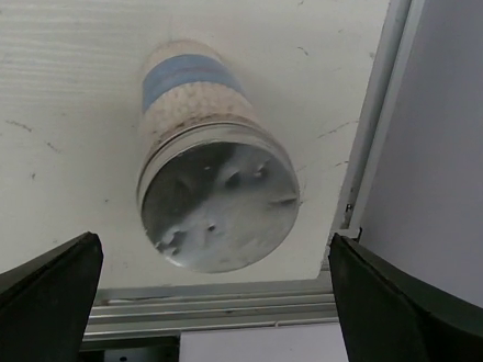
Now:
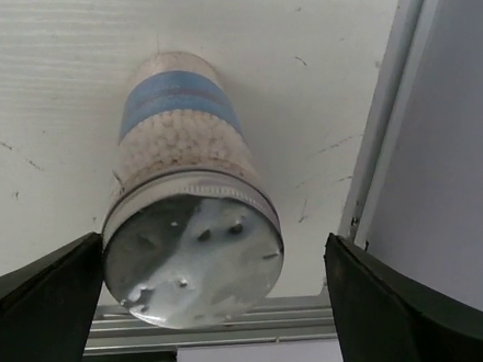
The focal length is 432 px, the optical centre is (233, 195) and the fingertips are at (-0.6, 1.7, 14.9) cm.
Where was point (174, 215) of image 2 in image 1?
[207, 160]
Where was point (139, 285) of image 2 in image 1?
[173, 228]
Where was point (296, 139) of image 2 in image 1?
[295, 125]
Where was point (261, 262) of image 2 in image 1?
[281, 207]
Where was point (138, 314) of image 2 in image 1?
[171, 257]
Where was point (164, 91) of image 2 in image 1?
[182, 69]
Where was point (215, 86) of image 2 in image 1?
[226, 68]
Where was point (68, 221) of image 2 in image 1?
[81, 203]
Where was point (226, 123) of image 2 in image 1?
[240, 95]
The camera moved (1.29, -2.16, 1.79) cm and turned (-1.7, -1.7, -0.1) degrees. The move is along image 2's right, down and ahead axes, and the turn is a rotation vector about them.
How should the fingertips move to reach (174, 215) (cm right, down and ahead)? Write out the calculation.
Match in image 1: (207, 160)
Lens distortion: small
Without the rotation = (207, 160) rotated by (1.7, 1.7, 0.1) degrees = (220, 147)
Shift in y = 147 − 215 = -68 px
Pixels from centre = 147 − 195 = -48 px
Depth = (focal length × move down − pixels from centre × move ahead) ÷ shift = (432 × (-2.16) − (-48) × 1.79) ÷ (-68) = (-933.12 − (-85.92)) ÷ (-68) = -847.2 ÷ (-68) = 12.5 cm
Right of the camera = (x − centre x) × depth ÷ focal length = (174 − 233) × 12.5 ÷ 432 = -1.7 cm
Down from the camera = (y − centre y) × depth ÷ focal length = (215 − 195) × 12.5 ÷ 432 = 0.6 cm
From the fingertips = (right, down, depth) − fingertips = (-1.7, 0.6, 12.5) − (-0.6, 1.7, 14.9) = (-1.1, -1.1, -2.4) cm
Is that point where the fingertips would close? no
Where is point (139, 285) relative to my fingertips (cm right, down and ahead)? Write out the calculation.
Match in image 1: (173, 228)
Lens distortion: small
Without the rotation = (173, 228) rotated by (1.7, 1.7, 0.1) degrees = (186, 215)
Shift in y = 215 − 285 = -70 px
Pixels from centre = 215 − 195 = 20 px
Depth = (focal length × move down − pixels from centre × move ahead) ÷ shift = (432 × (-2.16) − 20 × 1.79) ÷ (-70) = (-933.12 − 35.8) ÷ (-70) = -968.92 ÷ (-70) = 13.8 cm
Right of the camera = (x − centre x) × depth ÷ focal length = (139 − 233) × 13.8 ÷ 432 = -3.0 cm
Down from the camera = (y − centre y) × depth ÷ focal length = (285 − 195) × 13.8 ÷ 432 = 2.9 cm
From the fingertips = (right, down, depth) − fingertips = (-3.0, 2.9, 13.8) − (-0.6, 1.7, 14.9) = (-2.4, 1.2, -1.1) cm
Is that point where the fingertips would close? maybe
